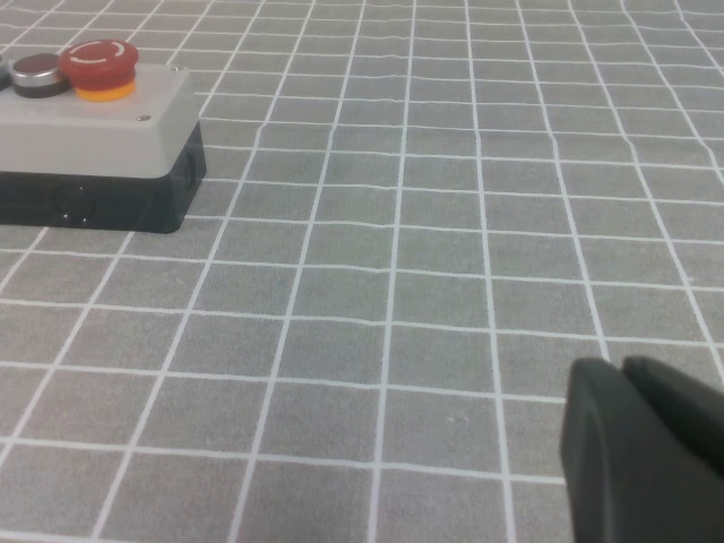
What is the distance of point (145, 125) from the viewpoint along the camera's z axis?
0.33 m

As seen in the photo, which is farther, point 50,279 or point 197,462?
point 50,279

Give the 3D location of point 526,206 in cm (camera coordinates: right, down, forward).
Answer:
(9.9, -4.2, 39.2)

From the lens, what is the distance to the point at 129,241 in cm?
36.8

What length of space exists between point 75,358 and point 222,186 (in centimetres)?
14.7

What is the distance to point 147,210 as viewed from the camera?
0.37 metres

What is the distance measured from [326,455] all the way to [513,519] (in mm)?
72

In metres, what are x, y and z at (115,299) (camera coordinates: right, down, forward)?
(-0.115, 0.010, 0.332)

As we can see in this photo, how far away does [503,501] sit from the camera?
247 millimetres

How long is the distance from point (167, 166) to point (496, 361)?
191 mm

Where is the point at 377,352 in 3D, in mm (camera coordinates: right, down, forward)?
(11, 33, 304)

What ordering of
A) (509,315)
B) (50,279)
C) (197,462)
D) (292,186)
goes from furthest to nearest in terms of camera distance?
(292,186)
(50,279)
(509,315)
(197,462)

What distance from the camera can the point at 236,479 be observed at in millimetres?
255

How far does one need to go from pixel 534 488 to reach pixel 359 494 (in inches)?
2.52

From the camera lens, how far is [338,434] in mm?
270

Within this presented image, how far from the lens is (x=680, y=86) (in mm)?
511

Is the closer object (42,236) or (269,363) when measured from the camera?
(269,363)

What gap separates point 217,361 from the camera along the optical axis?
0.30 meters

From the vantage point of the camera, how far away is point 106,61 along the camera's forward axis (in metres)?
0.34

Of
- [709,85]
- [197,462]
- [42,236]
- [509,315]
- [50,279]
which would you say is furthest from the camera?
[709,85]

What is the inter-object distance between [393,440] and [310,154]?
22.7 cm

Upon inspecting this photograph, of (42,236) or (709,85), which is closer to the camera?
(42,236)

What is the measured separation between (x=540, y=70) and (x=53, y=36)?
408 millimetres
